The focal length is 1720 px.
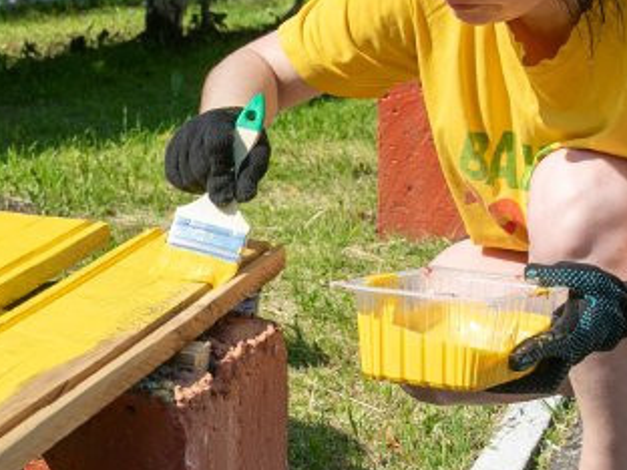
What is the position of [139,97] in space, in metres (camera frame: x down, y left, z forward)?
(-0.60, 0.75, 7.43)

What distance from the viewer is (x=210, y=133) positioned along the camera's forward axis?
2549mm

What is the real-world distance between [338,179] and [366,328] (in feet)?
10.2

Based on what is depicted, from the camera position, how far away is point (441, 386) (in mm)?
2399

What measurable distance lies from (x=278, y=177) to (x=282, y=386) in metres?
3.07

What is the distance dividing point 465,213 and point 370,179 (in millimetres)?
2636

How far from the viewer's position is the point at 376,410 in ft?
11.7

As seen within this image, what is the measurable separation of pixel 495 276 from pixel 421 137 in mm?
2201

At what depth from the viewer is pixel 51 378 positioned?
2153 millimetres

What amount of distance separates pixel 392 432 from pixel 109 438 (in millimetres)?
1184

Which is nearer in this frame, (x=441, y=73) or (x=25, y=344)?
(x=25, y=344)

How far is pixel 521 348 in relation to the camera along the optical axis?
2.39 m

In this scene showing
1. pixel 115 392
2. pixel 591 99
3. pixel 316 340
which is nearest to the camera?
pixel 115 392

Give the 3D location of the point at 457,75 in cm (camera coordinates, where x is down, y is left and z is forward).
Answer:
(-26, -23, 282)

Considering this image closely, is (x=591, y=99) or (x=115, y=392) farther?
(x=591, y=99)

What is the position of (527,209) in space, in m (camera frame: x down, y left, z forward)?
(-0.04, -0.34, 2.79)

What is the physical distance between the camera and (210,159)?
2.54m

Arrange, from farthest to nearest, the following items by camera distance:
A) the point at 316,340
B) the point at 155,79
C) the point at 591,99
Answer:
1. the point at 155,79
2. the point at 316,340
3. the point at 591,99

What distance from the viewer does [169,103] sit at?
7139mm

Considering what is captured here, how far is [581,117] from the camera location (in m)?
2.69

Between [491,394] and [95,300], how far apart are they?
0.63 metres

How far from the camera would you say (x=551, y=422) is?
11.6ft
